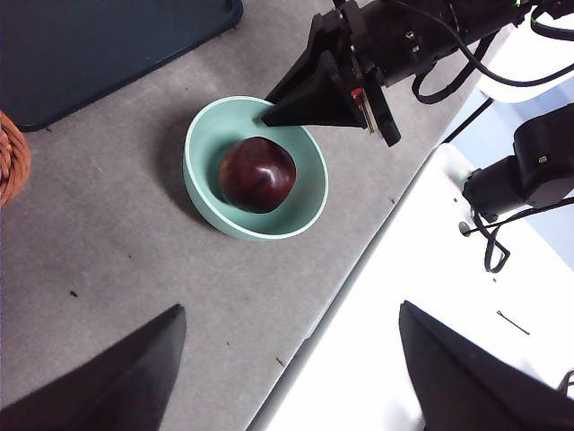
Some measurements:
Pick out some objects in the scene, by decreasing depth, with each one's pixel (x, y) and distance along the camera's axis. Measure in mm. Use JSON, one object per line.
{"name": "mint green bowl", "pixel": [225, 121], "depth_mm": 338}
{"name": "dark gray tray", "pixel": [58, 57], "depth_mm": 315}
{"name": "dark red apple", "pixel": [256, 174], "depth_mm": 310}
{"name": "orange woven basket", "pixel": [15, 154], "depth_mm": 226}

